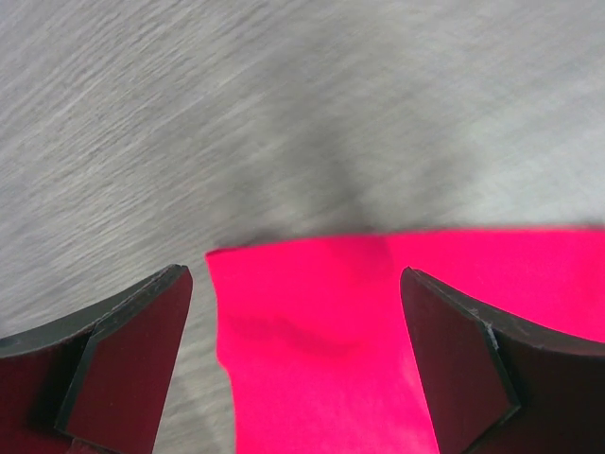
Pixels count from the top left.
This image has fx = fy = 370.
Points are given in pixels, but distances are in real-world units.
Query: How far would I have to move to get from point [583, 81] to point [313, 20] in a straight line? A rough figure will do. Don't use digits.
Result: Eleven centimetres
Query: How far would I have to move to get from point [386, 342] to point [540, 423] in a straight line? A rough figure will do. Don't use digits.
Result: Twelve centimetres
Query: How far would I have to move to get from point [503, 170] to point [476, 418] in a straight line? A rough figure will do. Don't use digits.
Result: Eleven centimetres
